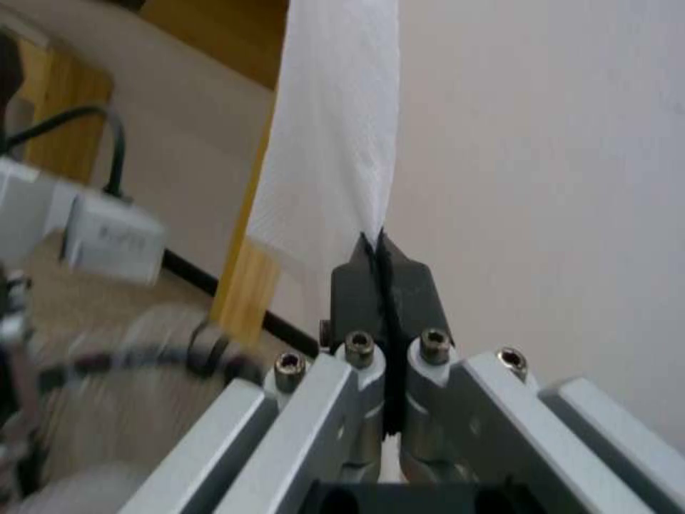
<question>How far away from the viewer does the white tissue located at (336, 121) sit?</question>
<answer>5.8 inches.</answer>
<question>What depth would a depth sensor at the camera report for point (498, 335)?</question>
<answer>44.7 inches.</answer>
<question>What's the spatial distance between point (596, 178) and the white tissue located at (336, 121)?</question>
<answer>47.8 inches.</answer>
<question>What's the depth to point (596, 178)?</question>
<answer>41.9 inches.</answer>
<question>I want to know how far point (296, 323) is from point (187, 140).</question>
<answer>23.2 inches.</answer>
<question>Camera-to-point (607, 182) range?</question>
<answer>41.8 inches.</answer>
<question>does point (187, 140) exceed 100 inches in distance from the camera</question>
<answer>No.</answer>
